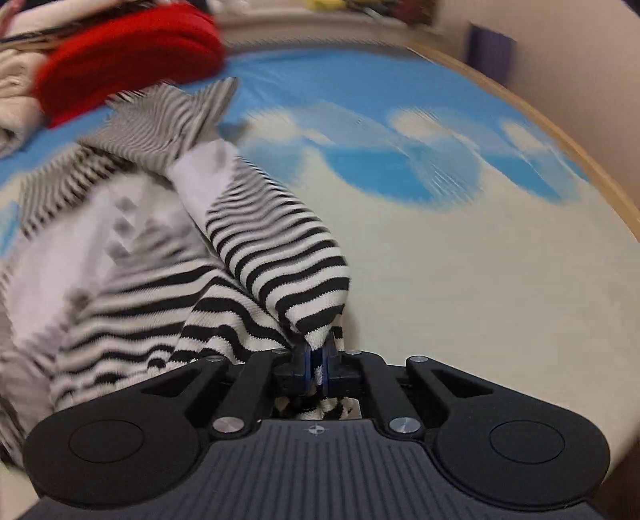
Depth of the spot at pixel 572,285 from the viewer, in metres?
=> 0.296
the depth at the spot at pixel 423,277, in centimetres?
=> 29.8
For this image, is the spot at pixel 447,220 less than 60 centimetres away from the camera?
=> Yes.
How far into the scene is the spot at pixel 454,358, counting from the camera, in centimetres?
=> 24.4
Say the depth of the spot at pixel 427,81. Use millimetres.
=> 740
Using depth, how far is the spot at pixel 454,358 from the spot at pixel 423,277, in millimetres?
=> 92
